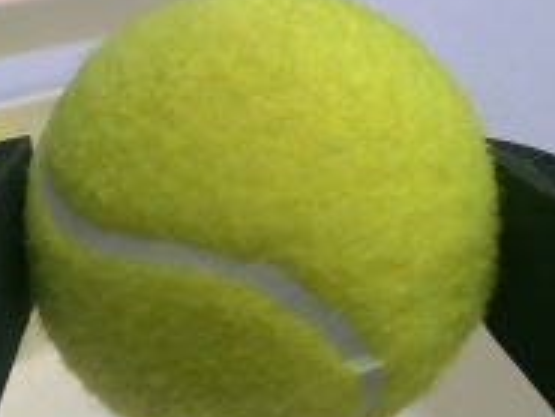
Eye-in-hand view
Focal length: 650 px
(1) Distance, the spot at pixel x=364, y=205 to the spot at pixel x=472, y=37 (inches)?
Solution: 14.1 in.
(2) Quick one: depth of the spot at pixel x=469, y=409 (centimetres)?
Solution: 22.2 cm.
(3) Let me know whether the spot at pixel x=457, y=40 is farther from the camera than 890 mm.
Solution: Nope.
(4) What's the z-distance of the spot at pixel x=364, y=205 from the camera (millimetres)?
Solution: 77 mm.
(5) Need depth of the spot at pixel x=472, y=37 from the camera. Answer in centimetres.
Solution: 40.5 cm.
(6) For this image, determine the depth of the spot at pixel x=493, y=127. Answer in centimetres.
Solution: 35.3 cm.
